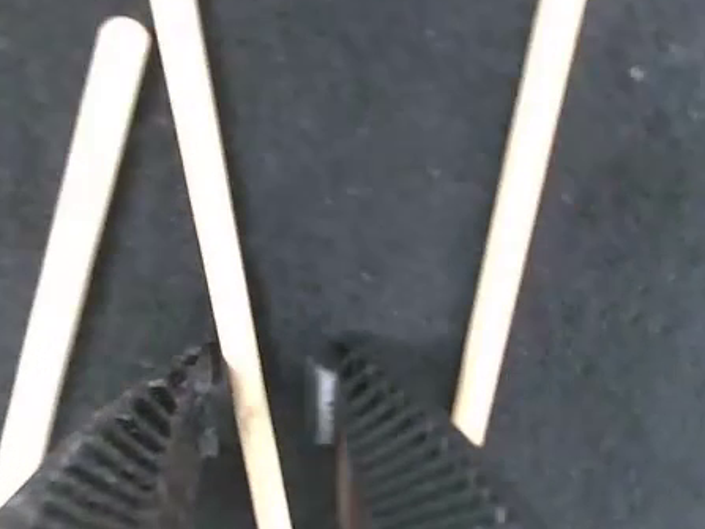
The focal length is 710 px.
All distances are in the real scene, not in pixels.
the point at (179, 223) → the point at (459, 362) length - 0.06m
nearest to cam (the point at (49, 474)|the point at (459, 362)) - the point at (49, 474)
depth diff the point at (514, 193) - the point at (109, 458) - 0.03m
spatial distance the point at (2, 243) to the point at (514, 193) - 0.08m
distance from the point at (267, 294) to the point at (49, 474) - 0.04m
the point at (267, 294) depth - 0.12m
